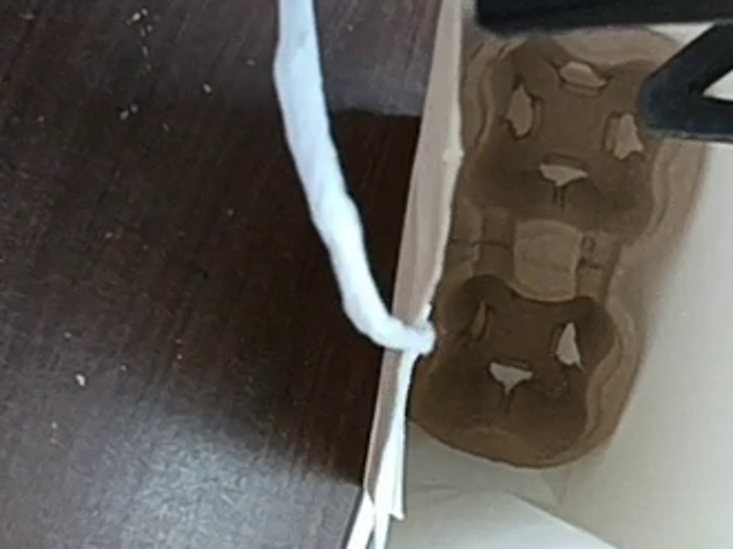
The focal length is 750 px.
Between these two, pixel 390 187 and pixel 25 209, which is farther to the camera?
pixel 390 187

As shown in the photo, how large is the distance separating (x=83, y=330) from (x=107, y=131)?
0.297ft

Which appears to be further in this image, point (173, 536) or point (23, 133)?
point (173, 536)

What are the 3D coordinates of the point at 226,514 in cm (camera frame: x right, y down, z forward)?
(-6.8, 11.6, 34.5)

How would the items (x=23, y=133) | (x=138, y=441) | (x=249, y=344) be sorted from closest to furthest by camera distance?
(x=23, y=133) < (x=138, y=441) < (x=249, y=344)

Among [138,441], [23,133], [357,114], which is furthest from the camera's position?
[357,114]

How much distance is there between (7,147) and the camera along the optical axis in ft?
0.992

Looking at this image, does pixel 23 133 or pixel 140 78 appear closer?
pixel 23 133

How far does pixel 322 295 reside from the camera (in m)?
0.377

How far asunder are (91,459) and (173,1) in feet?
0.720

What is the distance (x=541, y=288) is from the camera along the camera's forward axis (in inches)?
13.68

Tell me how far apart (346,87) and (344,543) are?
241mm

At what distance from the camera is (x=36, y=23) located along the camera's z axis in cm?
30.9

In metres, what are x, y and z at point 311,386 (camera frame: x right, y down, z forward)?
(-0.028, 0.056, 0.371)

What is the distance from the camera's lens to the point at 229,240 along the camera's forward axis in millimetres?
354

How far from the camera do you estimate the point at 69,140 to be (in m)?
0.317

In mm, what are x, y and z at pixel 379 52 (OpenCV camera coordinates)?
(6, -123, 401)

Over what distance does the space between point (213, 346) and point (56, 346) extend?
0.075m

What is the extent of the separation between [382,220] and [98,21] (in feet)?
0.585

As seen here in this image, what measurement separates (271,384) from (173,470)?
64 millimetres

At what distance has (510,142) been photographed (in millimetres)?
331

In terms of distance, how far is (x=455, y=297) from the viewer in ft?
1.180

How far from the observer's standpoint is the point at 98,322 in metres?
0.321
